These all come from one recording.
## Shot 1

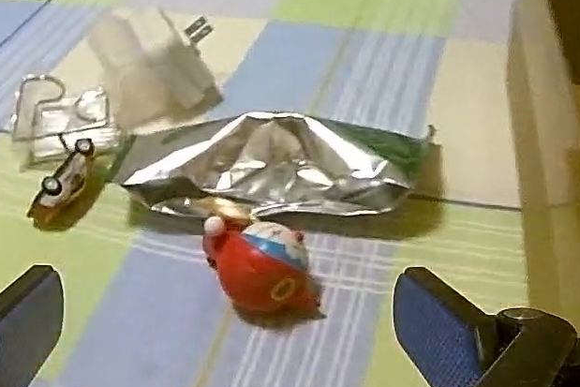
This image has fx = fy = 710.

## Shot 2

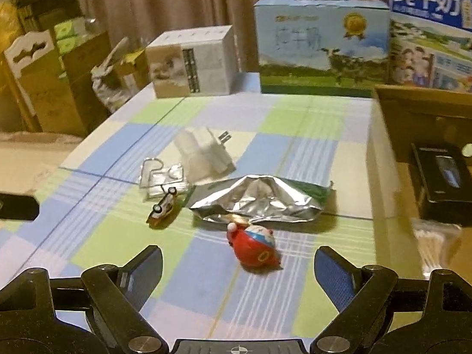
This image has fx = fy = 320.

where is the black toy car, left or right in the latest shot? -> Left.
